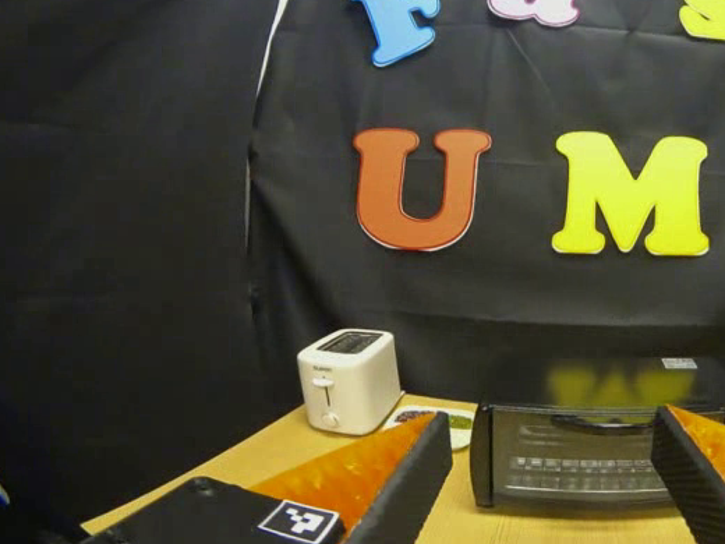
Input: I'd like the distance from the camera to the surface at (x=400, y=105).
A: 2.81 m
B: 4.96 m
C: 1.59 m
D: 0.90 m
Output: D
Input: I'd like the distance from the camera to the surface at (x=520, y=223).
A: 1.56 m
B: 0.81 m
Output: B
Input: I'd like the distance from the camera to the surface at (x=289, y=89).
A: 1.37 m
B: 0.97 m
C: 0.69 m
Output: B
